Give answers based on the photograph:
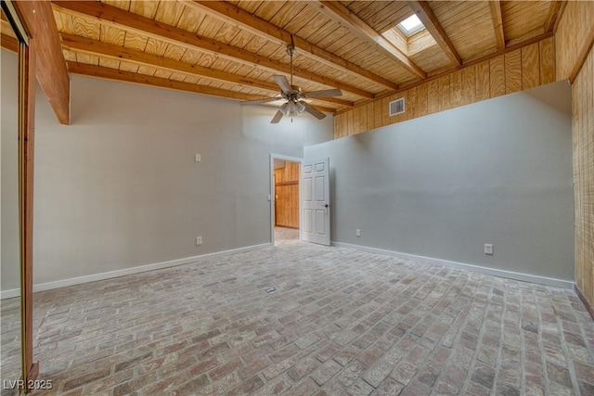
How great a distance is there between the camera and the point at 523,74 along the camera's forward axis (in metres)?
3.45

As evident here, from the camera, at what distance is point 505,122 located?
10.2 feet

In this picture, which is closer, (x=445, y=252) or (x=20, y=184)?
(x=20, y=184)

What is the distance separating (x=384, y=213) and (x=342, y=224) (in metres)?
1.05

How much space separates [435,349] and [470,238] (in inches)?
90.3

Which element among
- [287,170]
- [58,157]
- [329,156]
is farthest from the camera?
[287,170]

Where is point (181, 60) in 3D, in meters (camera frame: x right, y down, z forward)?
(-1.72, -2.04, 3.48)

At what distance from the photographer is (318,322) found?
6.89 feet

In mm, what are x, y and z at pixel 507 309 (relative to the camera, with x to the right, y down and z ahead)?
(2046, 1084, 2273)

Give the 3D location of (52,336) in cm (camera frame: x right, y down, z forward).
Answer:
(-205, 116, 196)

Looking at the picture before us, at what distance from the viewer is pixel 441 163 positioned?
3.69 metres

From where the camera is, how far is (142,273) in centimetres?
355

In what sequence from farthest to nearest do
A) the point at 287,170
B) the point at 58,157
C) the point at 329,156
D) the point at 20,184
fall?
the point at 287,170 → the point at 329,156 → the point at 58,157 → the point at 20,184

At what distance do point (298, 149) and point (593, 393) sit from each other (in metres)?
5.19

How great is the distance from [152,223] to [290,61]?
11.1 ft

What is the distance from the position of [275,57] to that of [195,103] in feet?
5.56

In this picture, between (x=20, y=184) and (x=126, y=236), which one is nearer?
(x=20, y=184)

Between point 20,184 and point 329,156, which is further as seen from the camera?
point 329,156

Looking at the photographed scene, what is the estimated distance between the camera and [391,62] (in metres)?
3.91

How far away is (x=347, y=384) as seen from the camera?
1.42 metres

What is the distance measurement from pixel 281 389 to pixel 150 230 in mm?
3280

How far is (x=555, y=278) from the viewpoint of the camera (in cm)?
276

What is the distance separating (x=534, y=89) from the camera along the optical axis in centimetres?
291
